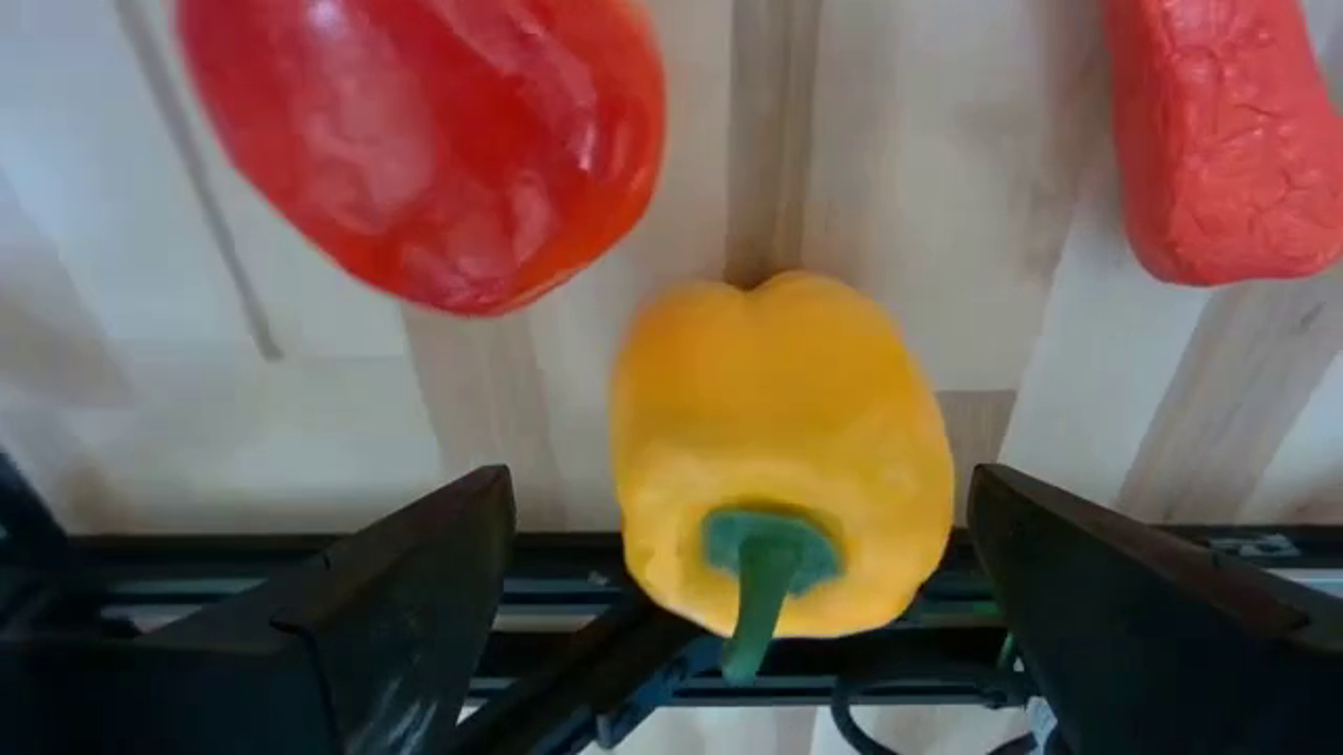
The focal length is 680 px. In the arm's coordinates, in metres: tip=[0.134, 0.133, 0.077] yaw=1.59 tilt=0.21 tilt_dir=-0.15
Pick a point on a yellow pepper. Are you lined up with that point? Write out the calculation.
Yellow pepper: pixel (781, 437)
Where the gripper would land: (745, 462)
Offset right in the picture ~ 0.006 m
Offset up in the picture ~ 0.004 m
Picture right, in the arm's axes = (cos(yaw), sin(yaw)) = (cos(1.59), sin(1.59)) = (-0.019, 1.000)
Picture up, in the arm's axes = (-sin(yaw), cos(yaw)) = (-1.000, -0.019)
Move = offset right * picture right + offset up * picture up = 0.006 * (-0.019, 1.000) + 0.004 * (-1.000, -0.019) = (-0.004, 0.006) m
New position = tip + move = (0.134, 0.133) + (-0.004, 0.006) = (0.130, 0.139) m
Length of the move = sqrt((-0.004)**2 + 0.006**2) = 0.007 m
Lined up (within 0.02 m)? 0.007 < 0.02, so yes
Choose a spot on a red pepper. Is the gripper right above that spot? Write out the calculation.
Red pepper: pixel (441, 124)
Where the gripper would land: (745, 462)
Offset right in the picture ~ -0.048 m
Offset up in the picture ~ 0.052 m
Picture right, in the arm's axes = (cos(yaw), sin(yaw)) = (cos(1.59), sin(1.59)) = (-0.019, 1.000)
Picture up, in the arm's axes = (-sin(yaw), cos(yaw)) = (-1.000, -0.019)
Move = offset right * picture right + offset up * picture up = -0.048 * (-0.019, 1.000) + 0.052 * (-1.000, -0.019) = (-0.051, -0.049) m
New position = tip + move = (0.134, 0.133) + (-0.051, -0.049) = (0.083, 0.084) m
Length of the move = sqrt((-0.051)**2 + (-0.049)**2) = 0.071 m
Lined up (within 0.02 m)? 0.071 >= 0.02, so no
